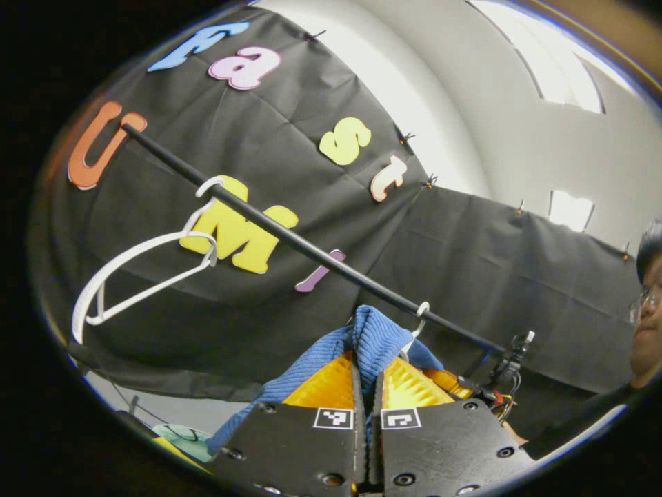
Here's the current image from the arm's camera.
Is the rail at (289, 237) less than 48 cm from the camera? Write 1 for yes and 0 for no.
1
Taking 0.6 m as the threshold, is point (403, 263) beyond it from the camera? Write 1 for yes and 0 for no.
1
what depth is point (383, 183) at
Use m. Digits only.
0.933
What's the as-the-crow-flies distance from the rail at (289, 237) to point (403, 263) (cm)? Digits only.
86.2
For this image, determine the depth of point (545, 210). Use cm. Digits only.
171.5
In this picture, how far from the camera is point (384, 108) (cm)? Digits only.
74.1
